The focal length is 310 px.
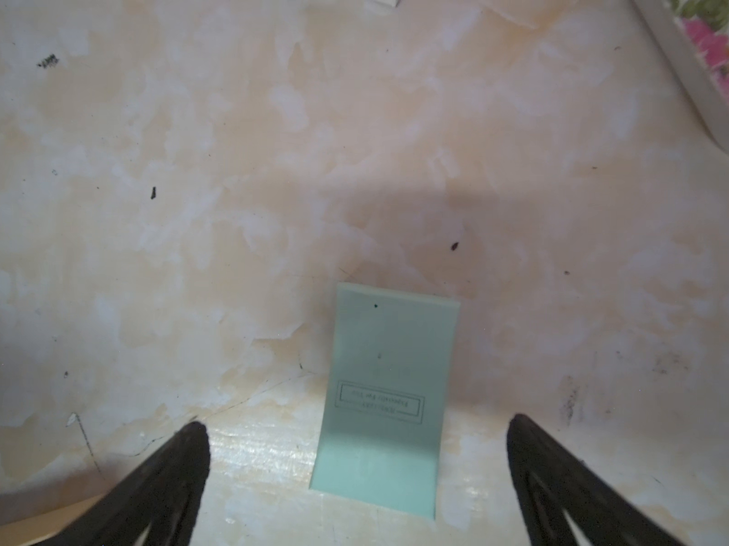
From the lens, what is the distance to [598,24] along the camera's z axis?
0.463 feet

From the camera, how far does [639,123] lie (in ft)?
0.454

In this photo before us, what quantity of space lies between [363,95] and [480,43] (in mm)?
60

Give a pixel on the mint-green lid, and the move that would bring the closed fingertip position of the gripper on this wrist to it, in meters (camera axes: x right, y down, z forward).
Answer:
(386, 393), offset (0.010, -0.002, 0.029)

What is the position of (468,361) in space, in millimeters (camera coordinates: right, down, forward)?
(47, 37, 142)

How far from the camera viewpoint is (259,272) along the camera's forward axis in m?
0.151

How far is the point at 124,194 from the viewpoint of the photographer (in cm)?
15.8

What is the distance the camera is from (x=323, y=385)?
14.7cm

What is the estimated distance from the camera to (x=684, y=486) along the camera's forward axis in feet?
0.436

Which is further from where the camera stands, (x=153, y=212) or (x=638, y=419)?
(x=153, y=212)

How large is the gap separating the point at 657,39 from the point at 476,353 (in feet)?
0.507

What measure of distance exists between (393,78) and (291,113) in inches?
2.10

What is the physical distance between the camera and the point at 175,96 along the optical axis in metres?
0.157

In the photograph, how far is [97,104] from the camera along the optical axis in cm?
16.1

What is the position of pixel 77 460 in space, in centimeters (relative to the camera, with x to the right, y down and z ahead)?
(-14.6, 8.9, 15.5)

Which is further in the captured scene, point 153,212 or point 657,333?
point 153,212

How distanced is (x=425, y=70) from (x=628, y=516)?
0.162 m
